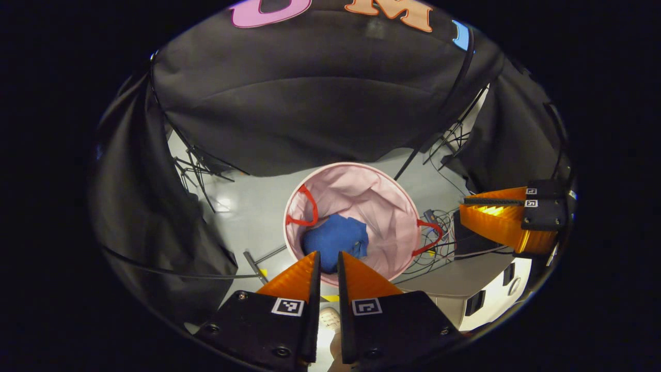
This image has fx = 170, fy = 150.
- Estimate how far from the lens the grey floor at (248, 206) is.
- about 77.0 cm
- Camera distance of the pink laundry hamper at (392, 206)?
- about 46.8 cm
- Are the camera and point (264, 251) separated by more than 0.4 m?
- yes
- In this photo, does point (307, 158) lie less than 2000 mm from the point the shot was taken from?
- yes
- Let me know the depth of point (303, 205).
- about 42.3 cm
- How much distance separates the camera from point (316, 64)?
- about 37.9 cm
